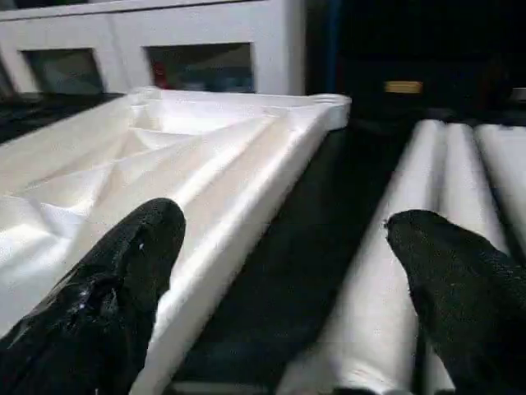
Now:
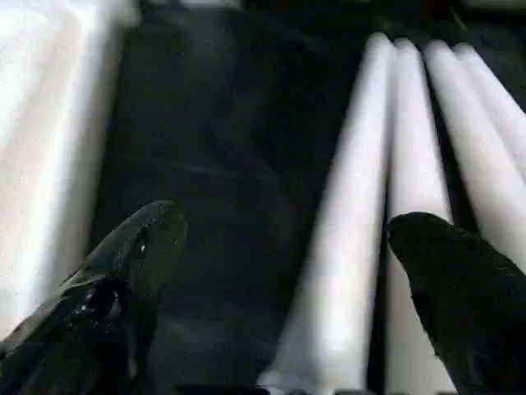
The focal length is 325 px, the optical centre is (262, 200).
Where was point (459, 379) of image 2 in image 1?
on the gripper
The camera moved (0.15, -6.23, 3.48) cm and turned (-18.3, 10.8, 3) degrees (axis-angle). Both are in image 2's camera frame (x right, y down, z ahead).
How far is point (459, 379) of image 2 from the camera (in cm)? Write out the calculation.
Match in image 1: it moves with the camera, so can't triangulate
Depth by eye ≈ 6.9 cm
